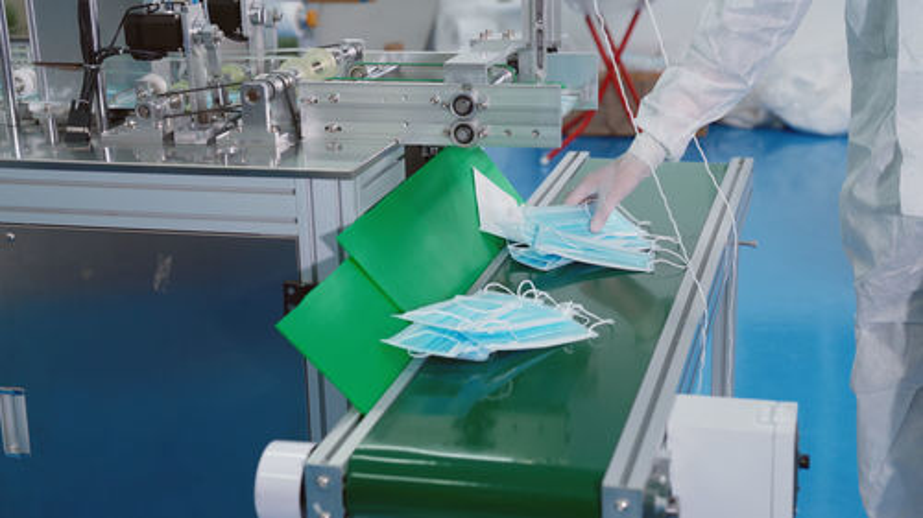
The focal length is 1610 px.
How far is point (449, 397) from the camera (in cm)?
164.0
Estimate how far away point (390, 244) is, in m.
1.841
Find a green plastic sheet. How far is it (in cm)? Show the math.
Pixel: (395, 273)
Edge pixels: (322, 371), (484, 153)
Apparent size = √((484 - 322)² + (371 - 153)²) = 272 px
Actual size ≈ 30.7 cm
Depth = focal length × actual size / apparent size = 1610 × 30.7 / 272 = 181.7 cm
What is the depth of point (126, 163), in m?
1.979
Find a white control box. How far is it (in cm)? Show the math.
Pixel: (733, 458)
Edge pixels: (667, 432), (796, 482)
Apparent size = √((796 - 667)² + (482 - 432)²) = 138 px
Actual size ≈ 13.2 cm
Depth = focal length × actual size / apparent size = 1610 × 13.2 / 138 = 154.0 cm
